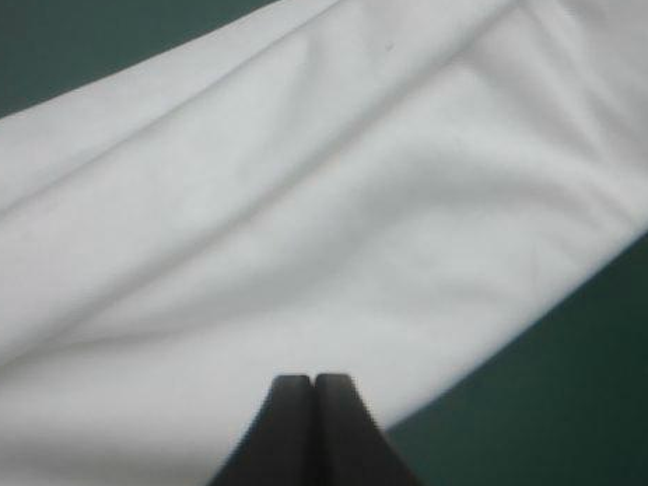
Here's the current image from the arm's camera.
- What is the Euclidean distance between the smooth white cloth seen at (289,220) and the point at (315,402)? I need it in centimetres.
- Roughly 13.8 cm.
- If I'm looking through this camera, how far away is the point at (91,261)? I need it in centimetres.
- 21.5 cm.
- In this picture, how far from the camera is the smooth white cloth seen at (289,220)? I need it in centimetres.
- 23.7 cm from the camera.
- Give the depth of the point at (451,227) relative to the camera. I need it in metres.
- About 0.253 m from the camera.
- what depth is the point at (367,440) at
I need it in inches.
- About 3.6 in.
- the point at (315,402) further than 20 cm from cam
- No
